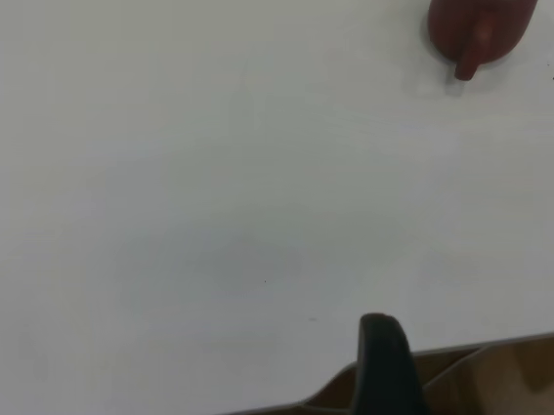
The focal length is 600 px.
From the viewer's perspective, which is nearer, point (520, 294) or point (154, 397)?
point (154, 397)

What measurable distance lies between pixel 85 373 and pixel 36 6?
37.2cm

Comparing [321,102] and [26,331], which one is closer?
[26,331]

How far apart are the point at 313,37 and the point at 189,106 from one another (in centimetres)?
14.3

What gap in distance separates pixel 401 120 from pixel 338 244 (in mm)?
139

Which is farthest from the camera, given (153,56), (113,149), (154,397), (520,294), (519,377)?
(519,377)

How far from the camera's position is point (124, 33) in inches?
23.23

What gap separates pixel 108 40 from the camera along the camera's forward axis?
58.6 cm

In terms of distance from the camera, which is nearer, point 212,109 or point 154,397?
point 154,397

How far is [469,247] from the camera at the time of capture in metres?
0.495

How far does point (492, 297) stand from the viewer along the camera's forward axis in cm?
47.6

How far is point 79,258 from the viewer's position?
485mm

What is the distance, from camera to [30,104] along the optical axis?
55.1 centimetres

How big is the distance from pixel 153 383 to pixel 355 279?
174 millimetres

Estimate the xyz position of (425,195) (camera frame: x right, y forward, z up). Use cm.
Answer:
(12.8, 51.6, 1.0)

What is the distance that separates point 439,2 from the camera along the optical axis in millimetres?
551

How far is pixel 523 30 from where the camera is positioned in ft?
1.791

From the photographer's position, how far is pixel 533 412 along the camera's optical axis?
4.185 ft

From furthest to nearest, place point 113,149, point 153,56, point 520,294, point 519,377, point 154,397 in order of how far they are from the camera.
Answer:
1. point 519,377
2. point 153,56
3. point 113,149
4. point 520,294
5. point 154,397

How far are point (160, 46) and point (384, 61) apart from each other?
21.6 cm

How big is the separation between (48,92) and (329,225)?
0.286m

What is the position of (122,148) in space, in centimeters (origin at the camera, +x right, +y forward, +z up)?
(-13.6, 53.2, 5.2)

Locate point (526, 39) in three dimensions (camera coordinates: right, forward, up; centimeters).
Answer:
(24.5, 59.6, 16.5)
